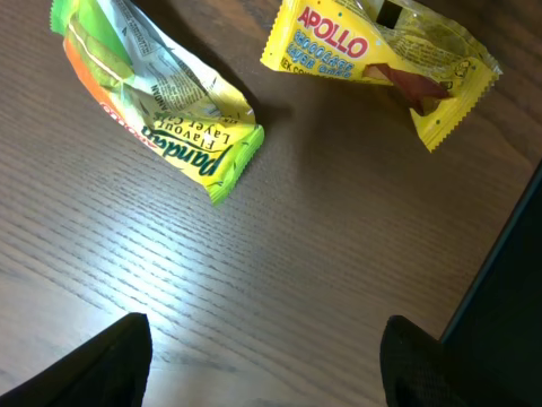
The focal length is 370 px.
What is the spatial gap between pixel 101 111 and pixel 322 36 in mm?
123

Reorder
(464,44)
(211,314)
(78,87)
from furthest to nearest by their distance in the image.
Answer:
(211,314), (78,87), (464,44)

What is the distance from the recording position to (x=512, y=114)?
20.0 cm

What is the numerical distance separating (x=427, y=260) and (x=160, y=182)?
160 mm

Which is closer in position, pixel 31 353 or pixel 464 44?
pixel 464 44

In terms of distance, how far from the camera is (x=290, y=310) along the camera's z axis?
0.220 metres

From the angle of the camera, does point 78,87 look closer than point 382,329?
Yes

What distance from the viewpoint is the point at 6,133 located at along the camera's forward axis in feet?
0.656

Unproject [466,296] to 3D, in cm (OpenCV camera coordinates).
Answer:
(11.6, 5.5, 21.7)

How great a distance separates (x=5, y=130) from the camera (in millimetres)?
200

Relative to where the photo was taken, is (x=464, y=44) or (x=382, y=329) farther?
(x=382, y=329)

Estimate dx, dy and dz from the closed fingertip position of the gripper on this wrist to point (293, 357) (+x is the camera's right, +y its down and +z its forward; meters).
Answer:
(0.016, 0.061, 0.130)

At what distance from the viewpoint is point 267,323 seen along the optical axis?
221 mm

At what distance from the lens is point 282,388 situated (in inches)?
9.03

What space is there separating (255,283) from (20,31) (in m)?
0.187

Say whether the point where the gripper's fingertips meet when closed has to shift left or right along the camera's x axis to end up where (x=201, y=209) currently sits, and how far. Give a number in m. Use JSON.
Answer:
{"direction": "left", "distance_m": 0.037}

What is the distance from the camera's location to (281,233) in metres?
0.211

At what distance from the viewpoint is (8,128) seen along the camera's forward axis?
20.0 cm

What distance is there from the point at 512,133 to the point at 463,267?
7.9cm

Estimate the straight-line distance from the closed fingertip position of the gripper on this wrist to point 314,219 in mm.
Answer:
120

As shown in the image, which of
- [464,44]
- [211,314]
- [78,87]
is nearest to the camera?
[464,44]

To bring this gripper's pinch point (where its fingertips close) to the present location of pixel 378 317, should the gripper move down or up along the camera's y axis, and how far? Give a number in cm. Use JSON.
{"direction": "down", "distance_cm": 3.4}

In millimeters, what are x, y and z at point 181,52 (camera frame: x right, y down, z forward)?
(-44, -74, 178)

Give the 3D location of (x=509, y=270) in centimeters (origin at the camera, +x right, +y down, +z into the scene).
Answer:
(12.7, 3.6, 19.5)

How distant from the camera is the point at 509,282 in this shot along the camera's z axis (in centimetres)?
19.2

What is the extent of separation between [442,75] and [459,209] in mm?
82

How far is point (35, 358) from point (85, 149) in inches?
5.41
